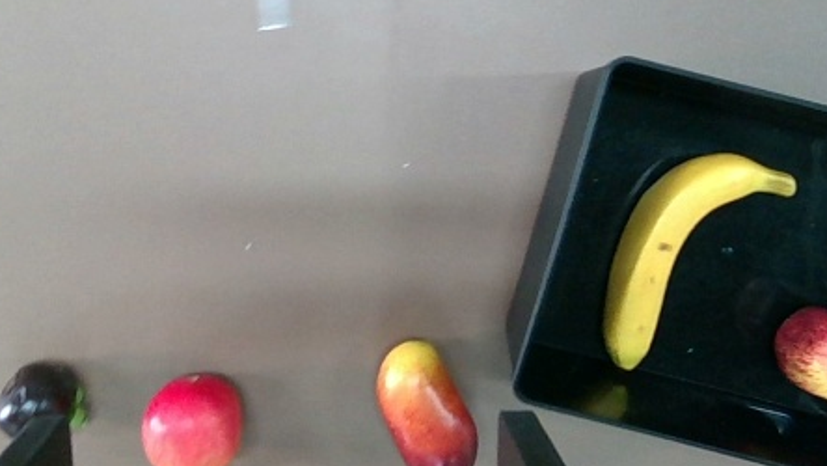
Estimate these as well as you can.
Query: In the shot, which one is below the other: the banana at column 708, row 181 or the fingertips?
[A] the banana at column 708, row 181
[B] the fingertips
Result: B
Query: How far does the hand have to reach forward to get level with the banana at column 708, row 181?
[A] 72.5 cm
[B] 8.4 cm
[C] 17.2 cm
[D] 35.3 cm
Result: D
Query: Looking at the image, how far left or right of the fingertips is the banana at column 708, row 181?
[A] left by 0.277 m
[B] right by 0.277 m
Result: B
